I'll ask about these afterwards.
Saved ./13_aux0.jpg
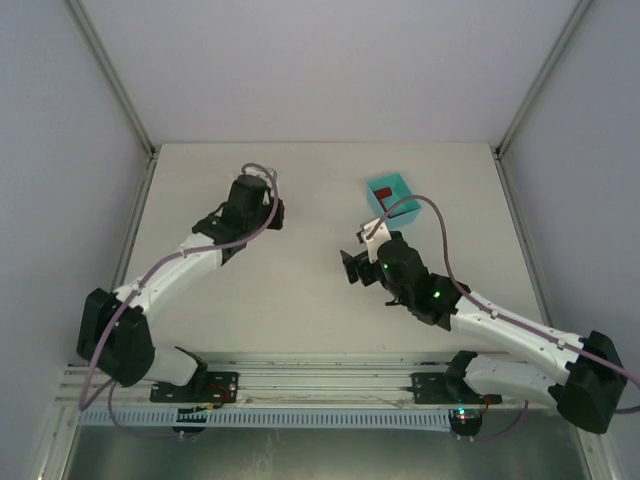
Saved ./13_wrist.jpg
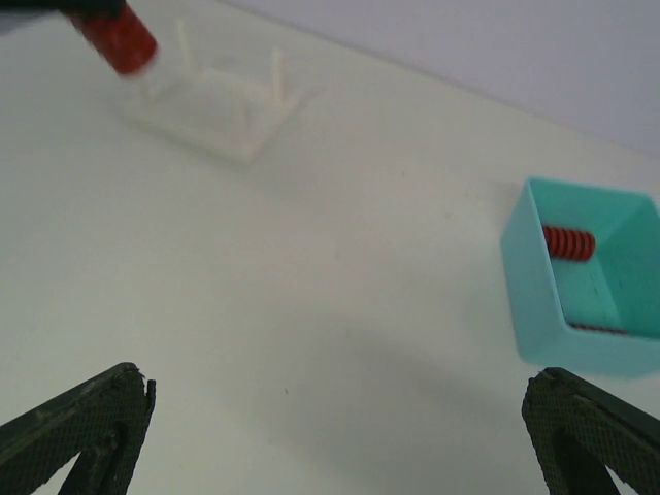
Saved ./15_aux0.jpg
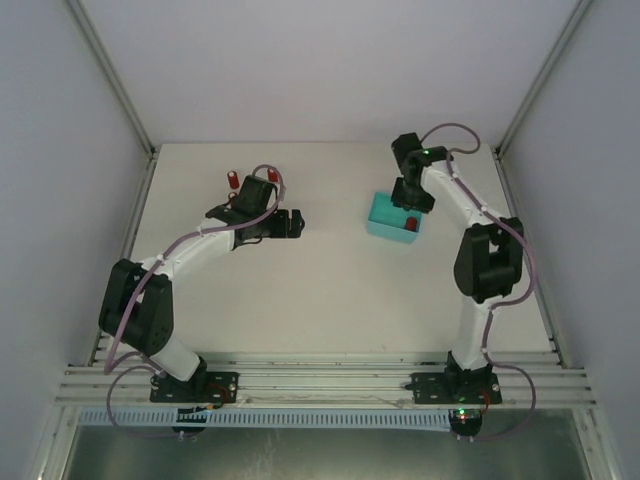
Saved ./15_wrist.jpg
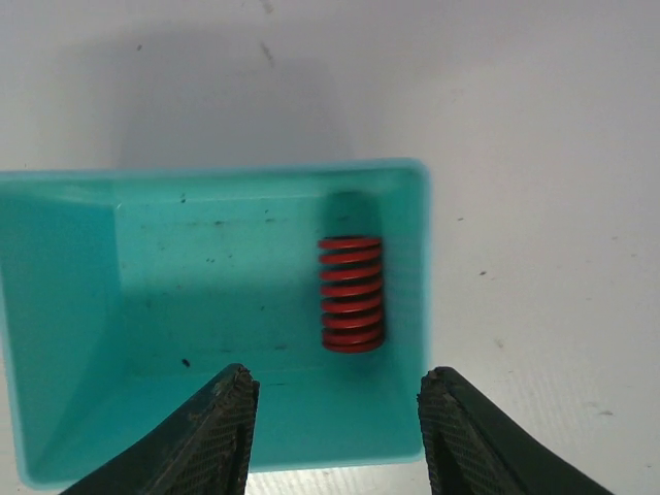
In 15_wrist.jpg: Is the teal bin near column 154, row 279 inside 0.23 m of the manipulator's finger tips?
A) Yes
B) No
A) Yes
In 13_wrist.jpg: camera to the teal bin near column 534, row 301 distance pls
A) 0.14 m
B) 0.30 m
B) 0.30 m
